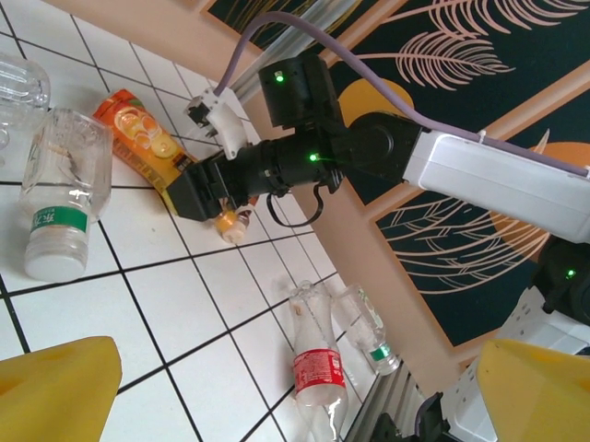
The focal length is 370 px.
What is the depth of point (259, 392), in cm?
41.0
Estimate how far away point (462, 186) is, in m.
0.334
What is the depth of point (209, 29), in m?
0.694
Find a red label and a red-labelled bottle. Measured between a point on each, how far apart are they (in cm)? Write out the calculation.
Red label: at (318, 366), depth ≈ 44.1 cm
Red-labelled bottle: at (320, 387), depth ≈ 42.7 cm
Difference across the image ≈ 2.0 cm
Depth difference = 44.1 − 42.7 = 1.4 cm
Total distance = √(difference across the image² + depth difference²) = √(2.0² + 1.4²) = 2.4 cm
